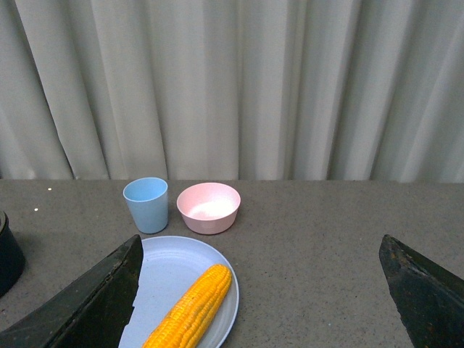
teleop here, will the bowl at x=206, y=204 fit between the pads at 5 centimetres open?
No
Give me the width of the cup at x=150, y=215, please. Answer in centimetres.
About 6.9 centimetres.
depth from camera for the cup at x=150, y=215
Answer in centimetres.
The camera is 51.4 centimetres from the cup at x=150, y=215.
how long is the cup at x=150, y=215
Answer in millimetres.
around 104 millimetres
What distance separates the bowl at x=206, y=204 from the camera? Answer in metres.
The camera is 0.608 metres from the bowl at x=206, y=204.
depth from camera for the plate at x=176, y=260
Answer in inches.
About 18.5 inches from the camera.
